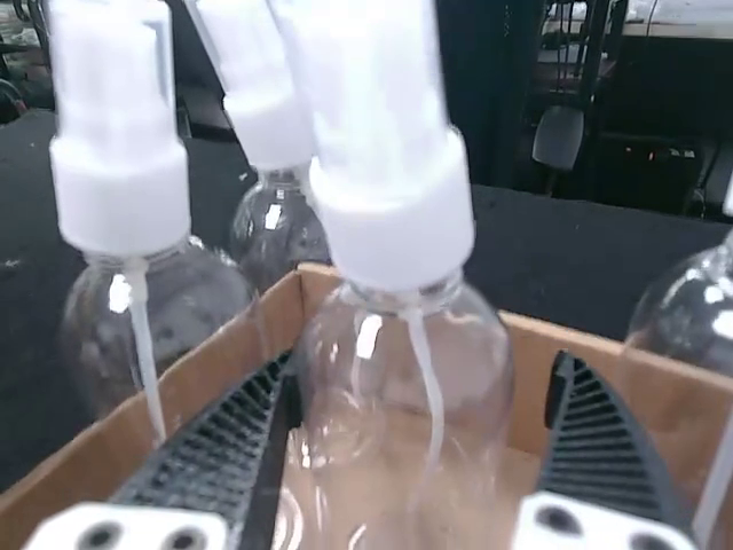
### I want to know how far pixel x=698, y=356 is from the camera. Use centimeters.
9.7

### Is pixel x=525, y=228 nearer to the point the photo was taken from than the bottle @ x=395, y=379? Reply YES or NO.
NO

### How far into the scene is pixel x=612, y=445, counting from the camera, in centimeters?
8.7

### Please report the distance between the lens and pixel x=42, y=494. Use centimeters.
11.4

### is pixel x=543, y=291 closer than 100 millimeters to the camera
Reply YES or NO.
NO

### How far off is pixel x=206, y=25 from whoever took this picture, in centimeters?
10.8

